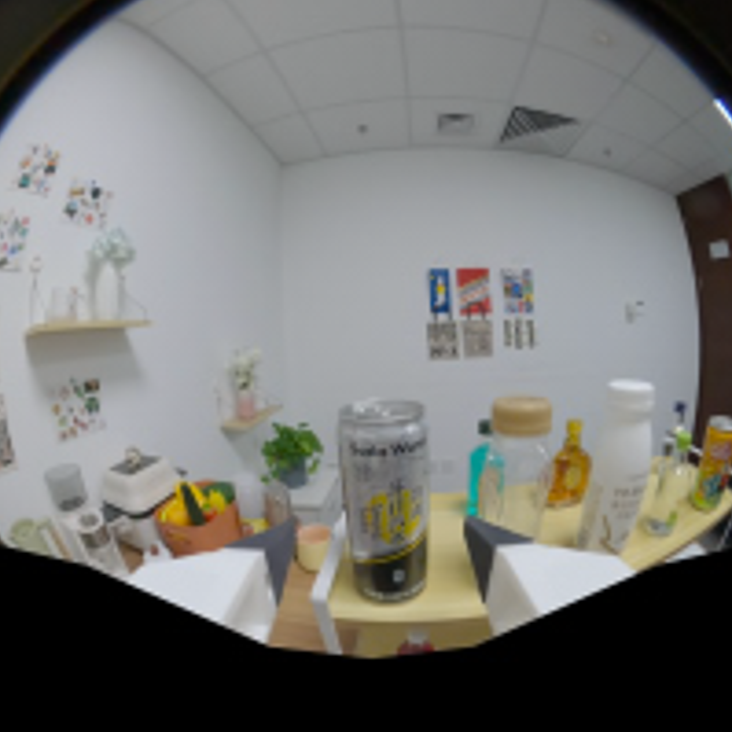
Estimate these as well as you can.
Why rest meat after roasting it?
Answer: Resting helps the meat hold on to its juices when it is cut.
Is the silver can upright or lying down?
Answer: Upright
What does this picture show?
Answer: A gripper's jaws are on either side of a silver drink can on a light wooden surface, with bottles, a plant and wall decorations in a white room.
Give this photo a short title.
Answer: Gripper reaching for a drink can
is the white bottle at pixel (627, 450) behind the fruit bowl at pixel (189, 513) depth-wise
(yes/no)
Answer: No
